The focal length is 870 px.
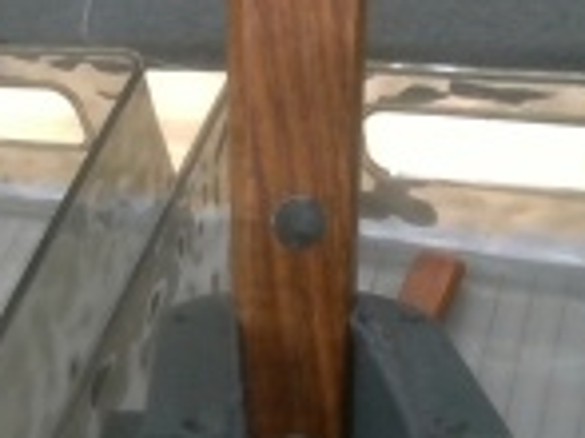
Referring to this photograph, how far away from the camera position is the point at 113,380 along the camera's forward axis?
0.212 m

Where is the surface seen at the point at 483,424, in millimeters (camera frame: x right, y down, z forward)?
(16, 17, 71)

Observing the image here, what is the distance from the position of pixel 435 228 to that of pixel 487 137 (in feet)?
0.161

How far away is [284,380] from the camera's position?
8.4cm

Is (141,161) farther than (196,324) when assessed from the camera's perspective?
Yes

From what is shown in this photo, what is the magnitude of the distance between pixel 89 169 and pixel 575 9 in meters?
1.358

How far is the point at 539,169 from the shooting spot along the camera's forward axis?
0.884 ft

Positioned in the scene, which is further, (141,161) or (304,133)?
(141,161)

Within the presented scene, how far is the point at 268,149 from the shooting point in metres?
0.080

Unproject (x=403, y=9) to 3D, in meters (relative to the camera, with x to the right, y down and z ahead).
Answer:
(0.184, -0.349, 1.528)

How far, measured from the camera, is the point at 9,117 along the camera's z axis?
32.5 centimetres

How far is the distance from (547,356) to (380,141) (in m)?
0.085

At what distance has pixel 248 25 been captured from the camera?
7.9 cm

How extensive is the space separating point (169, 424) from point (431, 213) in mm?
240

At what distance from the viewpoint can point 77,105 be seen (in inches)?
12.04

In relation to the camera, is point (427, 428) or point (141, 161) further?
point (141, 161)

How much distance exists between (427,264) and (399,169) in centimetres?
3.2

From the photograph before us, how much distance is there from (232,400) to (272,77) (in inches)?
1.14

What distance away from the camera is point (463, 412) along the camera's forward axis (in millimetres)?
73

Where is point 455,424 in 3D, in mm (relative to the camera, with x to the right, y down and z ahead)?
(13, 17, 71)

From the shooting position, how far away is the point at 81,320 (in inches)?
9.86
